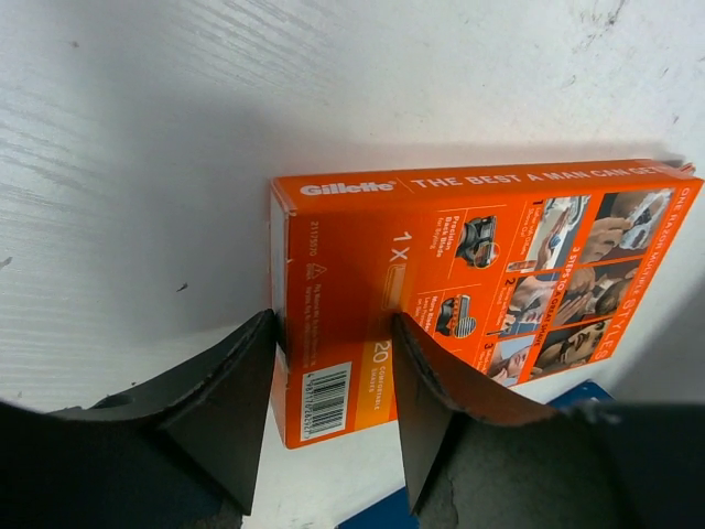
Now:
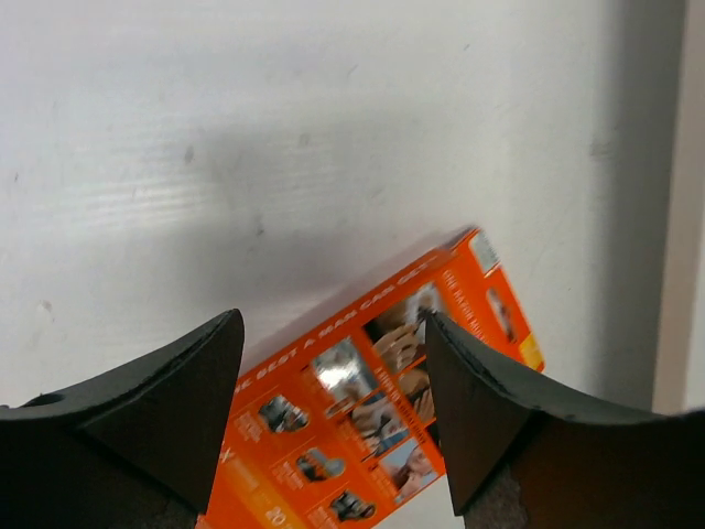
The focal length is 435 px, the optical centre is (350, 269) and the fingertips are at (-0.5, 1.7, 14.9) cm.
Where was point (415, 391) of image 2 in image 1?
[575, 291]
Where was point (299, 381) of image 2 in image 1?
[522, 214]
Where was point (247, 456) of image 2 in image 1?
[414, 267]
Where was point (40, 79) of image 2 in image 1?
out of view
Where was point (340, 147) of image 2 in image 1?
out of view
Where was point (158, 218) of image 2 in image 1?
out of view
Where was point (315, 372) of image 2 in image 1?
[540, 214]
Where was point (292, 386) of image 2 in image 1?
[513, 215]
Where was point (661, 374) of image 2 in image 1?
out of view
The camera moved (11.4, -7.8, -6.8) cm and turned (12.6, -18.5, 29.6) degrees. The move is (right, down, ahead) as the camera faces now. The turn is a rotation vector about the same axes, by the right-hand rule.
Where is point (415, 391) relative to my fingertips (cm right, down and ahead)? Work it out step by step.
Match in image 1: (575, 291)
Lens distortion: small
With the camera's turn undone = (575, 291) rotated by (-12.6, 18.5, -29.6) degrees = (795, 214)
Parallax in x = 795 - 415 = 380 px
Pixels from centre = 795 - 350 = 445 px
Depth = (focal length * move right - pixels from centre * move ahead) / parallax = (435 * 11.4 - 445 * (-6.8)) / 380 = (4959 - (-3026)) / 380 = 7985 / 380 = 21.0 cm
Right of the camera = (x - centre x) * depth / focal length = (415 - 350) * 21.0 / 435 = 3.1 cm
Down from the camera = (y - centre y) * depth / focal length = (391 - 269) * 21.0 / 435 = 5.9 cm
From the fingertips = (right, down, depth) - fingertips = (3.1, 5.9, 21.0) - (-0.5, 1.7, 14.9) = (3.6, 4.2, 6.1) cm
Between the fingers? no
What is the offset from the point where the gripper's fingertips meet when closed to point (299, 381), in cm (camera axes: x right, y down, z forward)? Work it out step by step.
Match in image 1: (522, 214)
Lens distortion: small
With the camera's turn undone = (522, 214) rotated by (-12.6, 18.5, -29.6) degrees = (664, 175)
Parallax in x = 664 - 299 = 365 px
Pixels from centre = 664 - 350 = 314 px
Depth = (focal length * move right - pixels from centre * move ahead) / parallax = (435 * 11.4 - 314 * (-6.8)) / 365 = (4959 - (-2135.2)) / 365 = 7094.2 / 365 = 19.4 cm
Right of the camera = (x - centre x) * depth / focal length = (299 - 350) * 19.4 / 435 = -2.3 cm
Down from the camera = (y - centre y) * depth / focal length = (381 - 269) * 19.4 / 435 = 5.0 cm
From the fingertips = (right, down, depth) - fingertips = (-2.3, 5.0, 19.4) - (-0.5, 1.7, 14.9) = (-1.8, 3.3, 4.5) cm
Between the fingers? no
